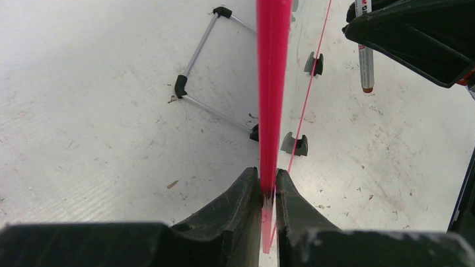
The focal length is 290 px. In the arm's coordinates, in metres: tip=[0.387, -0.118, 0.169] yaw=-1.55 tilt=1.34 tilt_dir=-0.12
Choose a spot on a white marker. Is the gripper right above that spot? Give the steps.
White marker: at (363, 0)
Where the gripper would land: (187, 217)
Gap right in the picture ≈ 0.044 m
Gap up in the picture ≈ 0.114 m
Picture right, in the arm's axes = (cos(yaw), sin(yaw)) = (cos(-1.55), sin(-1.55)) = (0.021, -1.000)
Picture up, in the arm's axes = (-sin(yaw), cos(yaw)) = (1.000, 0.021)
Move = gap right × picture right + gap up × picture up = 0.044 × (0.021, -1.000) + 0.114 × (1.000, 0.021) = (0.115, -0.042) m
Target = tip + move = (0.387, -0.118) + (0.115, -0.042) = (0.502, -0.160) m
Distance to move = √(0.115² + (-0.042)²) = 0.122 m
Lined up (within 0.02 m)? 0.122 ≥ 0.02, so no
